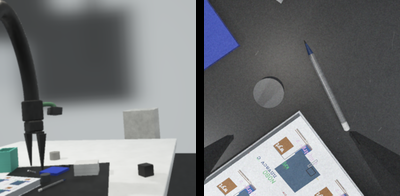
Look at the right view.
Question: Please report the distance between the lens and the cylinder at (269, 92).
Answer: 18.3 cm

Question: Is it the point at (364, 18) or the point at (349, 176) that's farther from the camera?
Answer: the point at (349, 176)

Question: Tell me by how much the point at (348, 151) is farther from the camera than the point at (225, 70).
Answer: 3.4 cm

